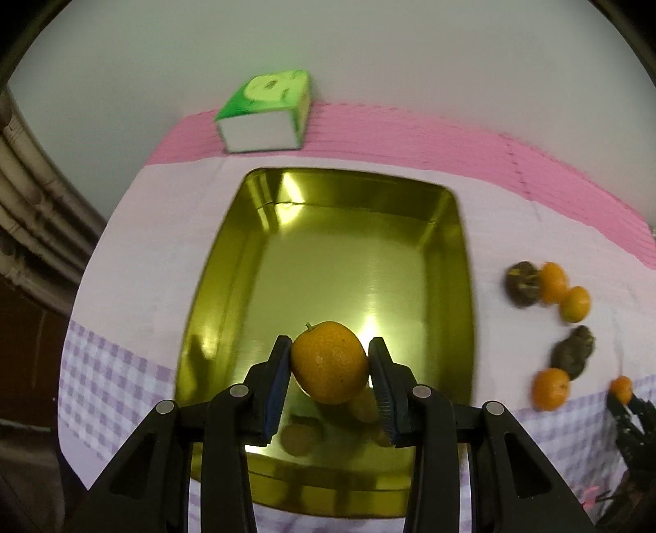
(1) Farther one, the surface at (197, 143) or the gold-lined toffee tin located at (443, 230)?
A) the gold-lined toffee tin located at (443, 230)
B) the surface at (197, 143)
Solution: B
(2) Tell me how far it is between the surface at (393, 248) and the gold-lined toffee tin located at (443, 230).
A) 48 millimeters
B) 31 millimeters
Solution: A
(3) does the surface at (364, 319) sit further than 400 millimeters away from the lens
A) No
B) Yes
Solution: A
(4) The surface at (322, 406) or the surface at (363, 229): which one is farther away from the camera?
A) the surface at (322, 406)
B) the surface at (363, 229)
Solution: B
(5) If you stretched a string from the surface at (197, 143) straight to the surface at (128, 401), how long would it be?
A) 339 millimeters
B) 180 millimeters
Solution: A
